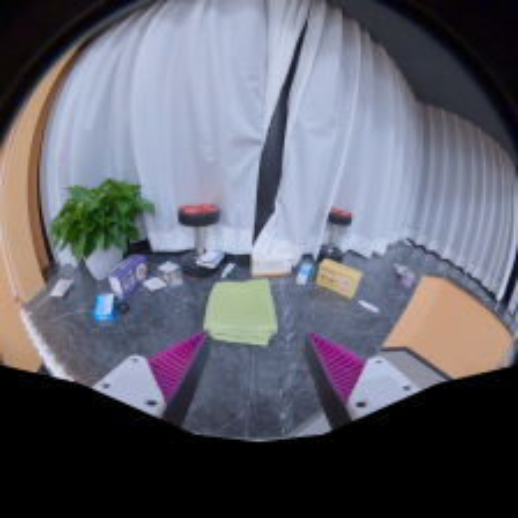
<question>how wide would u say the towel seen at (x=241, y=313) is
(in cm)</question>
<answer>19.2 centimeters.</answer>
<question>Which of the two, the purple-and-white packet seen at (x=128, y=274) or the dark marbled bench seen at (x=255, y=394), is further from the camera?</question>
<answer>The purple-and-white packet.</answer>
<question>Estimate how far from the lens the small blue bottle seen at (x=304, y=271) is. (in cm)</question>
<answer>82.4 centimeters.</answer>
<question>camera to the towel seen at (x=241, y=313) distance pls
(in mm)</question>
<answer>558 millimeters.</answer>
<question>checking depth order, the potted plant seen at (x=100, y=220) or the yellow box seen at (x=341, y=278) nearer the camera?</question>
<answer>The potted plant.</answer>
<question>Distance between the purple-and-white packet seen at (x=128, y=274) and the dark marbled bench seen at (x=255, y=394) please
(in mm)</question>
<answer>562 millimeters.</answer>
